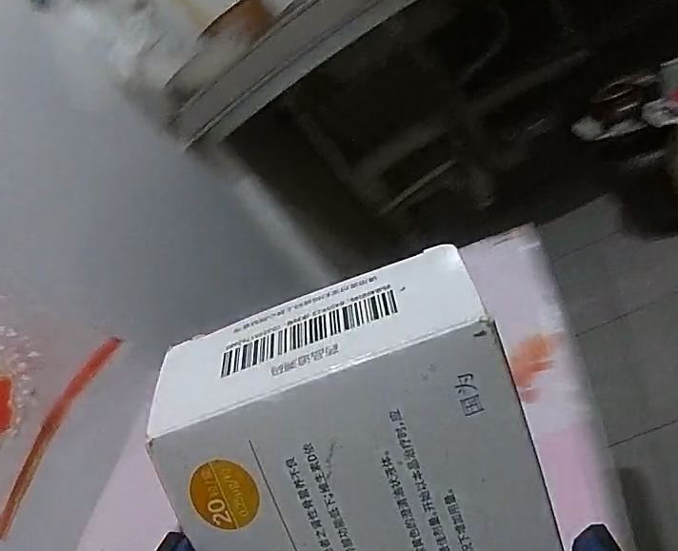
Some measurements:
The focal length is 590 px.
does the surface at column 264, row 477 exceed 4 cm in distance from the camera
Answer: Yes
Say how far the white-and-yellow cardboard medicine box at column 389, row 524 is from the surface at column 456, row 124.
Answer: About 145 cm
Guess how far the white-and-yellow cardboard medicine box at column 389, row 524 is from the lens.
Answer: About 9 cm
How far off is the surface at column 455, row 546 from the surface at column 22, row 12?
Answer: About 124 cm
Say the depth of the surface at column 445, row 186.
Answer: About 164 cm
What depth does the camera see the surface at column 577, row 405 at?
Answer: About 28 cm
